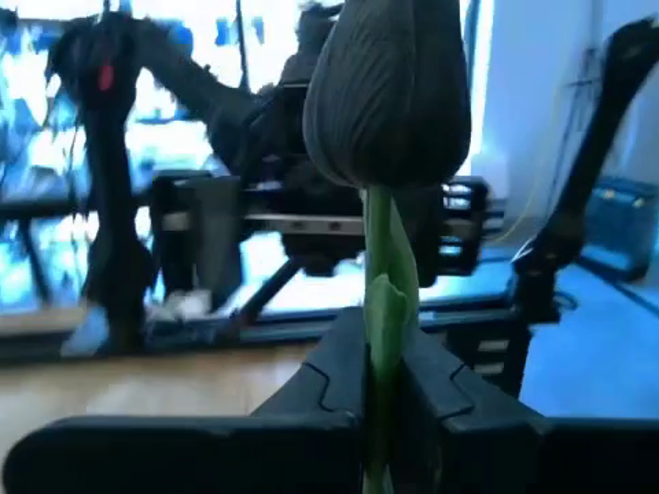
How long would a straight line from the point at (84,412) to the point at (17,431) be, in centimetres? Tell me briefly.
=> Straight line: 6.9 cm.
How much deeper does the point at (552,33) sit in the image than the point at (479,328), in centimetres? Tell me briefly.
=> by 153.7 cm
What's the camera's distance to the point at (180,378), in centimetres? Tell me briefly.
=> The point at (180,378) sits about 58.9 cm away.
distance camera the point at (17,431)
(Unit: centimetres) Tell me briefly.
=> Looks like 50.1 cm.
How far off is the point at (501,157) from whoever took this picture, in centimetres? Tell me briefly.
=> Depth: 247.5 cm.
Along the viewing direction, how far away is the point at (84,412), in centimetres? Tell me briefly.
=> Roughly 52.8 cm.
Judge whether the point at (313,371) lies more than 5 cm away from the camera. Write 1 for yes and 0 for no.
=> 1
